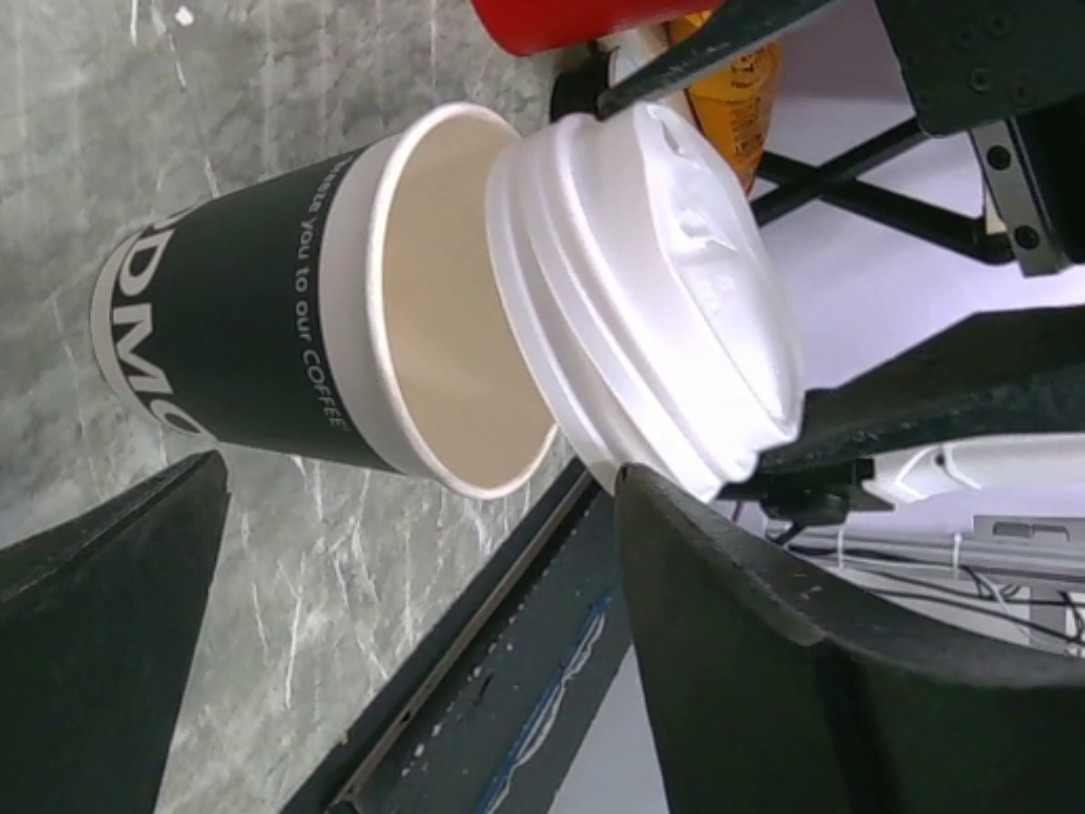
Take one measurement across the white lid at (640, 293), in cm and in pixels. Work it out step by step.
True size ~ 7.8 cm
Edges: (572, 116), (716, 490)
Size in the image = sqrt((716 - 572)**2 + (490 - 116)**2) = 401 px
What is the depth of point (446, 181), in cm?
19.0
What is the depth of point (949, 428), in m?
0.16
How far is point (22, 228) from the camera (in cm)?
20.8
